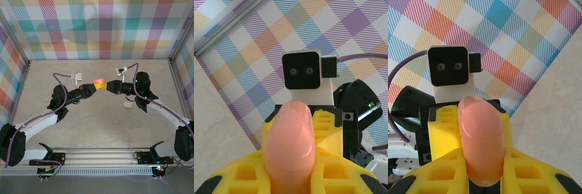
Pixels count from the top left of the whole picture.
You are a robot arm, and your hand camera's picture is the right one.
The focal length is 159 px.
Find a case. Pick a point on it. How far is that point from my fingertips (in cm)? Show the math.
Where the fingertips would meet: at (484, 157), depth: about 9.3 cm
Case: at (481, 137), depth: about 7.2 cm
Ahead = object depth - fingertip depth = 7.2 - 9.3 = -2.1 cm
Right of the fingertips: about -0.2 cm
Down from the fingertips: about -1.7 cm
Total distance = sqrt(ahead^2 + right^2 + down^2) = sqrt((-2.1)^2 + (-0.2)^2 + (-1.7)^2) = 2.7 cm
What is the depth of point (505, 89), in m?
0.745
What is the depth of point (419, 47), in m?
0.645
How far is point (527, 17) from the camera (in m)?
0.663
